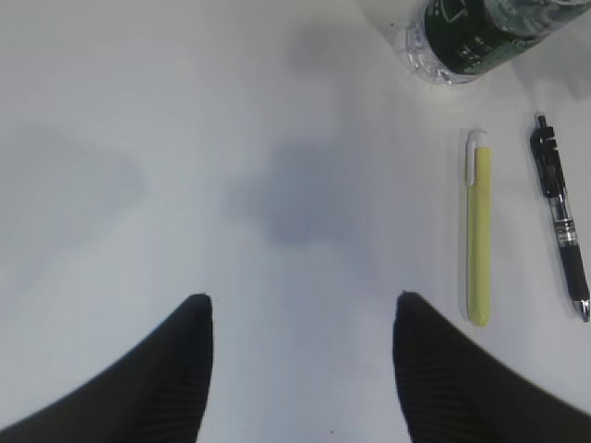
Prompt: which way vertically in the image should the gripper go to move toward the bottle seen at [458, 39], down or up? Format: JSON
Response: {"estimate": "up"}

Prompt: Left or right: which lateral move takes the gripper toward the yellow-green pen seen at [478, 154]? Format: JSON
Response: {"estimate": "right"}

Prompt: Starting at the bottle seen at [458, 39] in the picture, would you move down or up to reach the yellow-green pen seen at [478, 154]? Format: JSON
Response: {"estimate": "down"}

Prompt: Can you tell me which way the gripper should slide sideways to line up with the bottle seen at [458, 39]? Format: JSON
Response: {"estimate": "right"}

